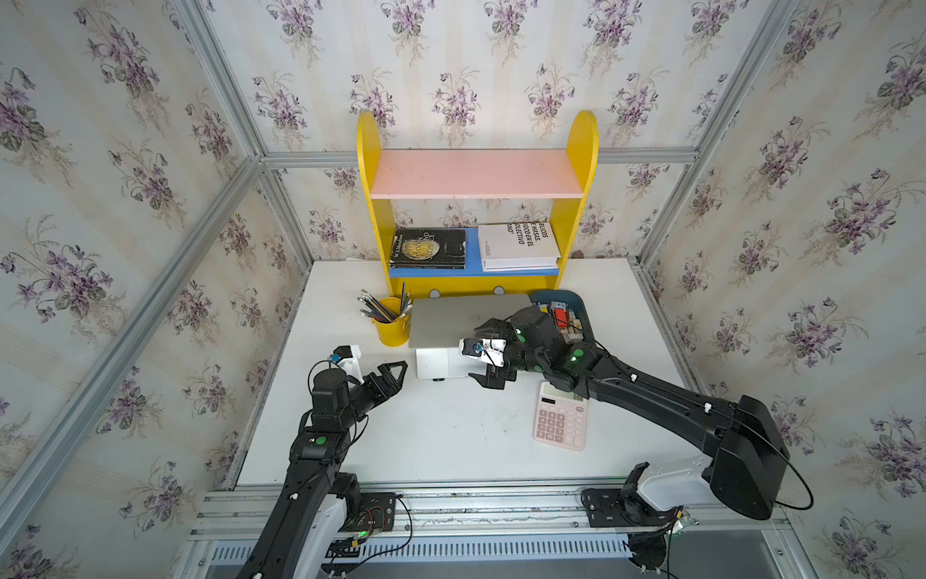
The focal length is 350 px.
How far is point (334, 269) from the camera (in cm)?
123.4
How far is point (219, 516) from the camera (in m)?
0.753
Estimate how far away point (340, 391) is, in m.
0.622
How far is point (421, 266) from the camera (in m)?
0.999
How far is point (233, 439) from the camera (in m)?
0.863
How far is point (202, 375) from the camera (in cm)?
77.5
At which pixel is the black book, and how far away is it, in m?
(445, 249), 1.036 m
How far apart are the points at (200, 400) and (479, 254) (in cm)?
75.1
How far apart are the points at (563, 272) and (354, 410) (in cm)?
65.6
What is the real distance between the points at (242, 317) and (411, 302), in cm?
43.7
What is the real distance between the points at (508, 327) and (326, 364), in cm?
38.2
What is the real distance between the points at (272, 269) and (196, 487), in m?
0.579
